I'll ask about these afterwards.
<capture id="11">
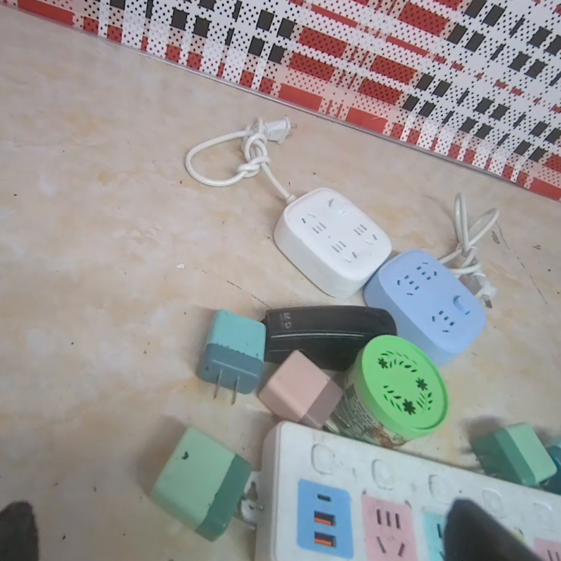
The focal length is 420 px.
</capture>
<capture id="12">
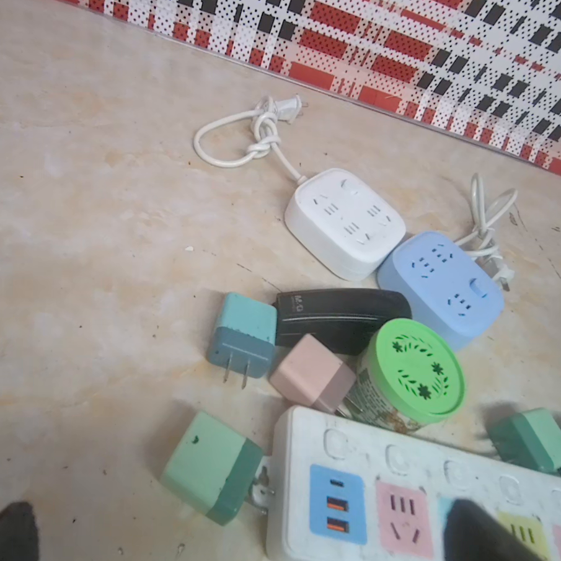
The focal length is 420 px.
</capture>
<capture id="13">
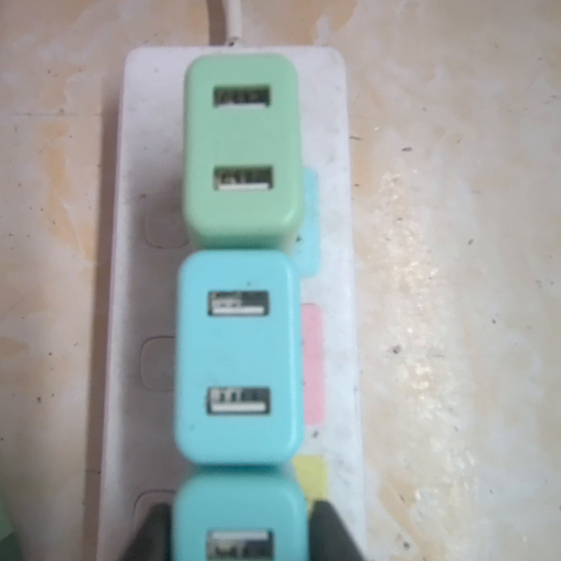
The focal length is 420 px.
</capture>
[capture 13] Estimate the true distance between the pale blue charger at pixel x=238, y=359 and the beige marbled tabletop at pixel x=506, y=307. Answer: 13 cm
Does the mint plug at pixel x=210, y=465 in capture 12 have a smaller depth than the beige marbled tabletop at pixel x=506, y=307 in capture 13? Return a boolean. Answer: false
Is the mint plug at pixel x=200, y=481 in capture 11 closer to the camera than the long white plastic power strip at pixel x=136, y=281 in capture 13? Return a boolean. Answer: false
